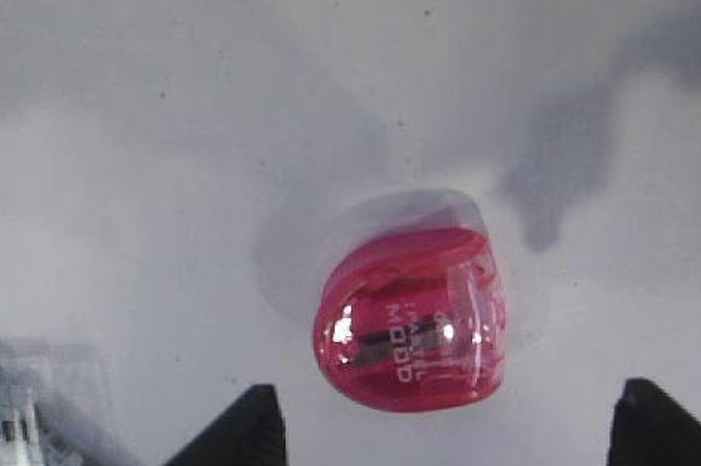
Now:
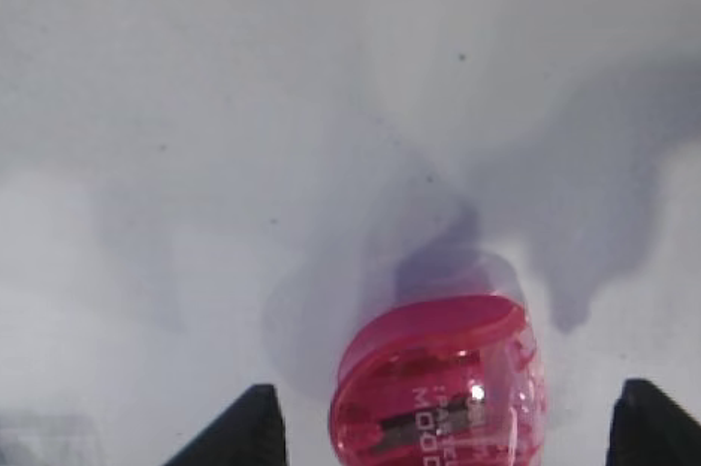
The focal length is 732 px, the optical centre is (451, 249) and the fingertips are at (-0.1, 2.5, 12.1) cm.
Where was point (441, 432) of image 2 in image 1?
[413, 345]
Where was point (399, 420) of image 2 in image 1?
[375, 337]
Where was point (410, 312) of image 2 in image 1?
[381, 241]
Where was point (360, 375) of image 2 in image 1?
[340, 297]
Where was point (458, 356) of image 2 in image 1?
[426, 278]
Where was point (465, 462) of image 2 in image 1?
[435, 374]
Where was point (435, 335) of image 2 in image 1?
[404, 260]
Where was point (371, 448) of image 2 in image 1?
[351, 363]
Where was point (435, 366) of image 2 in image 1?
[406, 287]
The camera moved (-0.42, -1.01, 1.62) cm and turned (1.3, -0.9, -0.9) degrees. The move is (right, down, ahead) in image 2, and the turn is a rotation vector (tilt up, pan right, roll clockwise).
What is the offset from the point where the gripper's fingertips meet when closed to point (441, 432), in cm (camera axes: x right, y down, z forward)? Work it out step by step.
In image 1: (413, 345)
Lens distortion: small
With the camera's turn undone = (413, 345) rotated by (-1.3, 0.9, 0.9) degrees = (423, 361)
Disparity in y = 361 - 432 = -71 px
Pixels from centre = 361 - 249 = 112 px
Depth = (focal length · move down - pixels from centre · move ahead) / disparity = (732 · (-1.01) - 112 · 1.62) / (-71) = (-739.32 - 181.44) / (-71) = -920.76 / (-71) = 13.0 cm
Right of the camera = (x - centre x) · depth / focal length = (441 - 451) · 13.0 / 732 = -0.2 cm
Down from the camera = (y - centre y) · depth / focal length = (432 - 249) · 13.0 / 732 = 3.2 cm
Offset = (right, down, depth) - fingertips = (-0.2, 3.2, 13.0) - (-0.1, 2.5, 12.1) = (-0.1, 0.7, 0.9) cm
Between the fingers? maybe
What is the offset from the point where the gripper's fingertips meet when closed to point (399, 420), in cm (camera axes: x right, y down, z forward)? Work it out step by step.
In image 1: (375, 337)
Lens distortion: small
With the camera's turn undone = (375, 337) rotated by (-1.3, 0.9, 0.9) degrees = (385, 353)
Disparity in y = 353 - 420 = -67 px
Pixels from centre = 353 - 249 = 104 px
Depth = (focal length · move down - pixels from centre · move ahead) / disparity = (732 · (-1.01) - 104 · 1.62) / (-67) = (-739.32 - 168.48) / (-67) = -907.8 / (-67) = 13.5 cm
Right of the camera = (x - centre x) · depth / focal length = (399 - 451) · 13.5 / 732 = -1.0 cm
Down from the camera = (y - centre y) · depth / focal length = (420 - 249) · 13.5 / 732 = 3.2 cm
Offset = (right, down, depth) - fingertips = (-1.0, 3.2, 13.5) - (-0.1, 2.5, 12.1) = (-0.9, 0.7, 1.4) cm
Between the fingers? maybe
